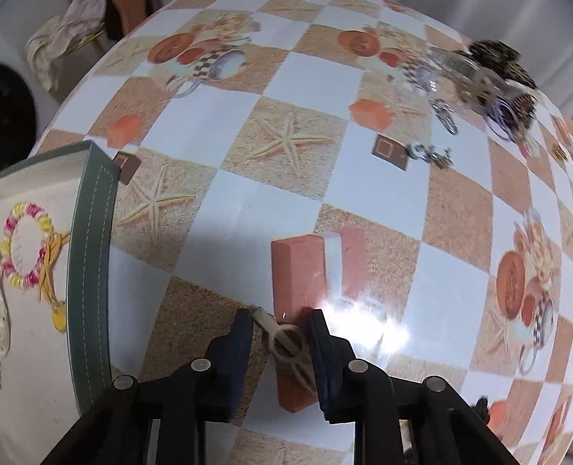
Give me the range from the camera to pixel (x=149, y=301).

12.4 centimeters

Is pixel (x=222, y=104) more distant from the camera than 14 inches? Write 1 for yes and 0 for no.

0

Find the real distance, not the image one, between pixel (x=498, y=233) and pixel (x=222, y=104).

22.3 centimeters

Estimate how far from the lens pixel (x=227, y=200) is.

14.1 centimeters

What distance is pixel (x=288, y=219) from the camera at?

14.0 centimeters

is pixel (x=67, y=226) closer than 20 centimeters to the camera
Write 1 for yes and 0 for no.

1

